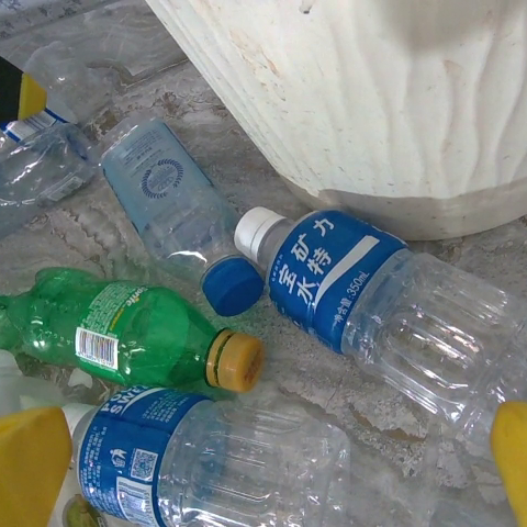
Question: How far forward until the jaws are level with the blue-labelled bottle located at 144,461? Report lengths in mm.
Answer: ~63 mm

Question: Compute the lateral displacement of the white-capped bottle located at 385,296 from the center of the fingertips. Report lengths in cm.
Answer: Right by 4.5 cm

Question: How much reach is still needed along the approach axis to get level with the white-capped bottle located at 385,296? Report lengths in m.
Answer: ~0.086 m

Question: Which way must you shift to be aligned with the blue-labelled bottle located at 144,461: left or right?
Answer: Left

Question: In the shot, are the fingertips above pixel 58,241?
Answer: No

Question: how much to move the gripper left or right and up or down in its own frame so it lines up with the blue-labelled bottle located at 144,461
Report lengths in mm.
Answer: Left by 59 mm, then down by 86 mm

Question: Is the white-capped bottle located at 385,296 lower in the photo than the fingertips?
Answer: No

